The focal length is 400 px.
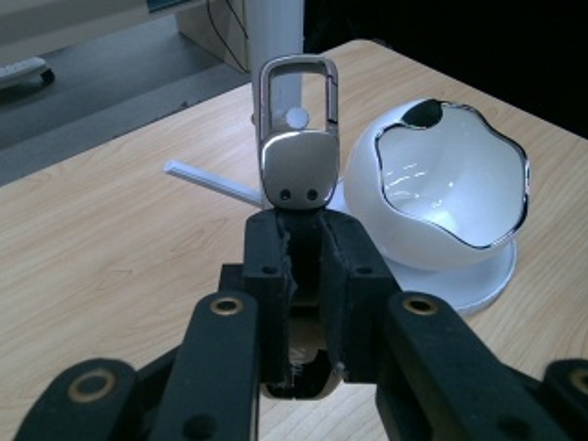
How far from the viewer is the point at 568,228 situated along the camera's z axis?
1.260ft

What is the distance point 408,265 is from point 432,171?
0.10 meters

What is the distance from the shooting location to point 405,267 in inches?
12.90

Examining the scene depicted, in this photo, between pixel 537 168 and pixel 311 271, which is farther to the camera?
pixel 537 168

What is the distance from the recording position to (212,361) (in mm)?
58

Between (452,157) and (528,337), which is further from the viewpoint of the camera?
(452,157)

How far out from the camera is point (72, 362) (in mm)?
277

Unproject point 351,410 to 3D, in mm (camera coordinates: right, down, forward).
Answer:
(38, 127, 269)

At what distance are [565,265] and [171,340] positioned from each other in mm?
331

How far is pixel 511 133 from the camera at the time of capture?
0.48 meters

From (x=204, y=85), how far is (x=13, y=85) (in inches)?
31.68

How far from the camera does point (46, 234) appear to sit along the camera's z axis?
352 millimetres

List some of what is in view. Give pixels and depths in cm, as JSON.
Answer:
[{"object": "silver carabiner clip", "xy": [296, 138], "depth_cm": 10.7}]

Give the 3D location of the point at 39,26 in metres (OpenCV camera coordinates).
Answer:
(-0.746, -0.570, 1.093)

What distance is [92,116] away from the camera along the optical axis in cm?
141.4

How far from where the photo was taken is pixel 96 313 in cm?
30.4

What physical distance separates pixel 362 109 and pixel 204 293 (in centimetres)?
31.2

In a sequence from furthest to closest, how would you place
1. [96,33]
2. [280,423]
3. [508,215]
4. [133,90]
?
[133,90], [96,33], [508,215], [280,423]
